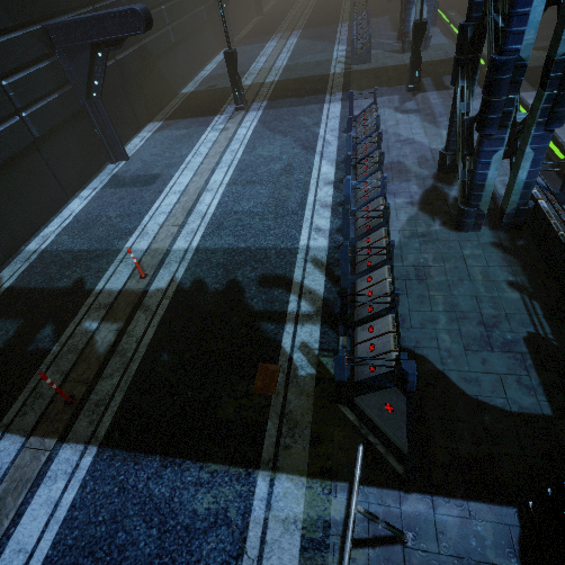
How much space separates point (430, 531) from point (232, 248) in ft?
22.3

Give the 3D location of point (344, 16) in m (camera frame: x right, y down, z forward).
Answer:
(4.98, -21.39, 27.73)

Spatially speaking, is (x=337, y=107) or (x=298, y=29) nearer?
(x=337, y=107)

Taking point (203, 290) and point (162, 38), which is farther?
point (162, 38)

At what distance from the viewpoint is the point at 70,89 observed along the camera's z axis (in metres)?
12.1

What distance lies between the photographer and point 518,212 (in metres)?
7.83

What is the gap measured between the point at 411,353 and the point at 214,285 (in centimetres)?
447

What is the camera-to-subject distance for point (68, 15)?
11878 mm

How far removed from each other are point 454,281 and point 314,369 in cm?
345

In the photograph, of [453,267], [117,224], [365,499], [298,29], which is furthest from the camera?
[298,29]

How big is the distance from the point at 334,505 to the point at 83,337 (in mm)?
6098

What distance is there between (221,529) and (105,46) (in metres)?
13.7

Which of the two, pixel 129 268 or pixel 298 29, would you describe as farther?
pixel 298 29

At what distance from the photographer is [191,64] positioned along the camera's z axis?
21.5 meters

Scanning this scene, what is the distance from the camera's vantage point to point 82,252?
1016 centimetres

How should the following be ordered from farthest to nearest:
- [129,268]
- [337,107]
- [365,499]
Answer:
[337,107] → [129,268] → [365,499]

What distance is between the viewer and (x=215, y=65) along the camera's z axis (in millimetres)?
23045

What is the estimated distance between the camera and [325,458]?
555 cm

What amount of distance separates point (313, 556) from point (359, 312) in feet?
12.1

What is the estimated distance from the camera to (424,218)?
9006 mm

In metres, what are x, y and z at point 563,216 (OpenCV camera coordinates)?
(5.85, -1.40, 7.70)

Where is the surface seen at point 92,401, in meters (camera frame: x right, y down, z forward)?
(-3.57, 2.21, 6.77)

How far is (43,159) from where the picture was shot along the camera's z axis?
11.5 meters
